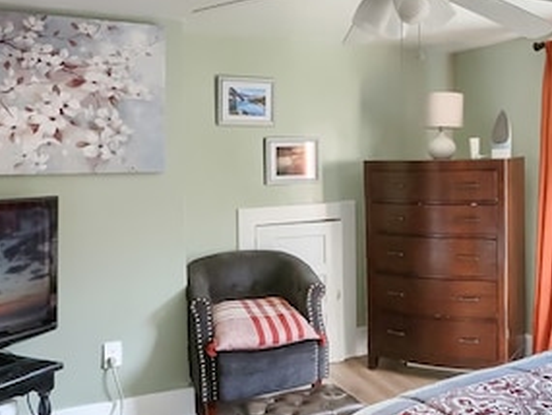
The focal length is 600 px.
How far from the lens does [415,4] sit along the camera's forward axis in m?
1.87

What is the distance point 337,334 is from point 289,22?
2.27 m

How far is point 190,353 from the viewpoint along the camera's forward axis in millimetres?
3700

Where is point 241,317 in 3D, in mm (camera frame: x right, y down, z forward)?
(-167, 602, 3573)

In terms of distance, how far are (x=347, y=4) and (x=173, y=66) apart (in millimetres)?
1080

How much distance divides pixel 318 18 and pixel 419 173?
3.96 ft

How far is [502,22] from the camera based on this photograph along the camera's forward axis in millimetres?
2040

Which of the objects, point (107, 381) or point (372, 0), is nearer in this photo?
point (372, 0)

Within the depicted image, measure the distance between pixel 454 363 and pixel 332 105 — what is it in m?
1.95

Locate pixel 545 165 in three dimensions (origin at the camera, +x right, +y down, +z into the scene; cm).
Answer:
(172, -26, 362)

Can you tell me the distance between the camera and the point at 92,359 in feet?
11.6

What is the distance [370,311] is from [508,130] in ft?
5.16

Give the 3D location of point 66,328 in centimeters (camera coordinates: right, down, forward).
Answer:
(-104, 60, 346)

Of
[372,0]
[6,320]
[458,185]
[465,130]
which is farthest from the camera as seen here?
[465,130]

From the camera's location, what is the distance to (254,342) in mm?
3389

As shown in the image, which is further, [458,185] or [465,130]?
[465,130]

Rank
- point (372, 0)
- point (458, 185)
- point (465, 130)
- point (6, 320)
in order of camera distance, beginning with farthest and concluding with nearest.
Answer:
point (465, 130) → point (458, 185) → point (6, 320) → point (372, 0)

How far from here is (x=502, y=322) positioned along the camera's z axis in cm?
367

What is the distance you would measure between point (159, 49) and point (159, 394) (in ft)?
6.32

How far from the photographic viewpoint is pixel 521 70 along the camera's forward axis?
155 inches

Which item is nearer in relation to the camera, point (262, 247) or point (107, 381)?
point (107, 381)

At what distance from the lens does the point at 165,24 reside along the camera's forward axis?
350cm

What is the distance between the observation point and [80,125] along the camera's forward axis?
10.9 ft
